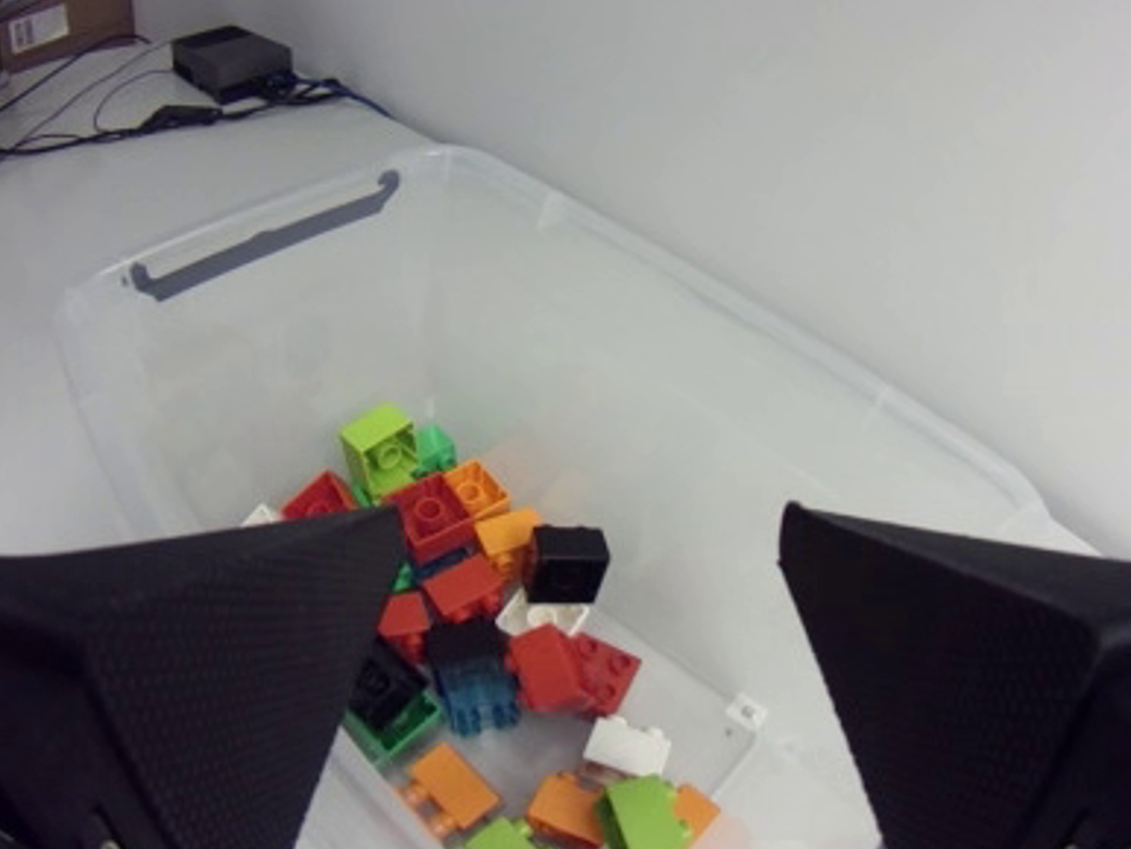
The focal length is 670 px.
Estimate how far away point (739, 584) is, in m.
0.245
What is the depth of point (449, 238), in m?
0.290
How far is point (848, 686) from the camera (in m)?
0.080
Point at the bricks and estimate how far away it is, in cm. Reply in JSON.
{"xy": [481, 633], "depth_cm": 25.6}
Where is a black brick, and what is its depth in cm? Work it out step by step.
Position in the image: (566, 560)
Edge pixels: (531, 565), (607, 565)
Size in the image = 607 − 531 = 76 px
Physical size ≈ 3.2 cm
Depth = focal length × physical size ÷ size in the image = 670 × 3.2 ÷ 76 = 28.2 cm
